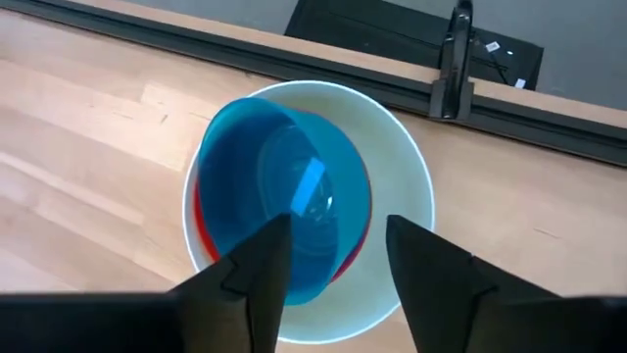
> what is distance of pixel (596, 118) to the camera
Report lengths in mm. No need to be exact.
approx. 201mm
> How far off is pixel (463, 335) from whoever took this picture in mm? No need to be exact.
approx. 62mm
> Seen from the camera, which is farther off, pixel (87, 63) or pixel (577, 168)?
pixel (87, 63)
> Length of the straight line joining pixel (58, 91) and pixel (441, 284) in mm? No need to be exact.
approx. 400mm
> Pixel (441, 284) is how far from the camera in mm? No need to be exact.
approx. 70mm
> Q: distance between pixel (596, 118) and pixel (32, 203) in mm? No need to be exact.
approx. 491mm
